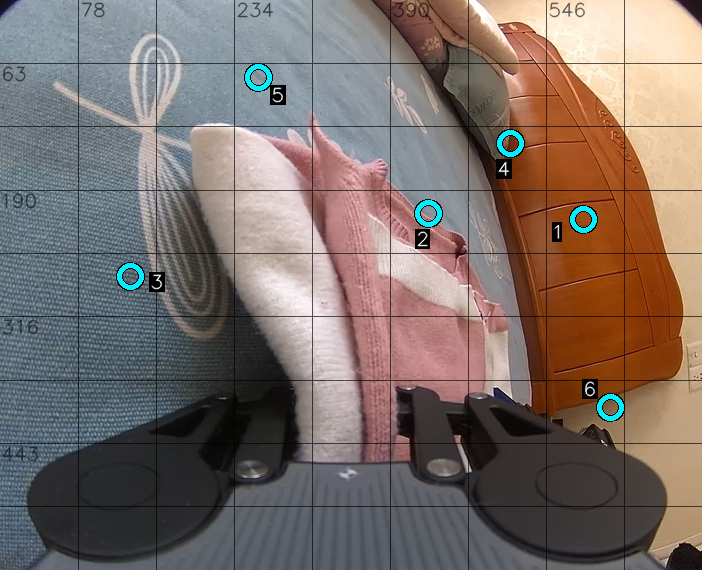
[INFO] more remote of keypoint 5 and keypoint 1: Keypoint 1.
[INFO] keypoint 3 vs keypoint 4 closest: Keypoint 3.
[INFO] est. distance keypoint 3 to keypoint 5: 14.3cm.
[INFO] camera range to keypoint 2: 34.3cm.
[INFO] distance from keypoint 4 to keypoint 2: 93.9cm.
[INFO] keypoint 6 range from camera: 74.3cm.
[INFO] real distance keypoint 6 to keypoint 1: 61.5cm.
